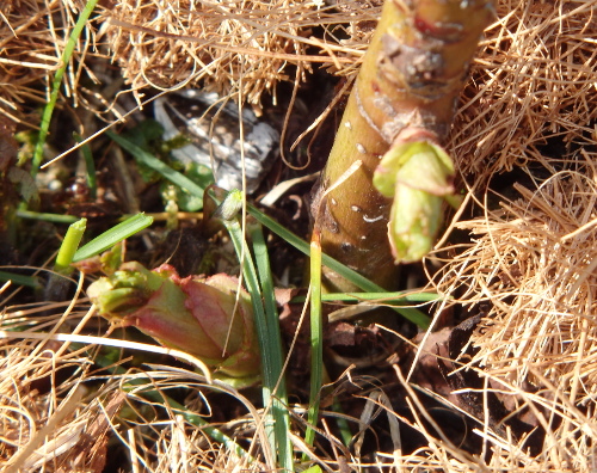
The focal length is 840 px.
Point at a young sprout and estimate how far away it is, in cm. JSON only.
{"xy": [184, 314], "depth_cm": 16.2}
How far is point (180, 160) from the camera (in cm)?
21.3
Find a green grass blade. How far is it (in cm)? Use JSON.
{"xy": [314, 341], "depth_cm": 17.1}
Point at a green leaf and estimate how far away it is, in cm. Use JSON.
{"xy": [114, 237], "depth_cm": 17.2}
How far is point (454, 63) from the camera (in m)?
0.136
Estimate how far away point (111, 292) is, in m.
0.150
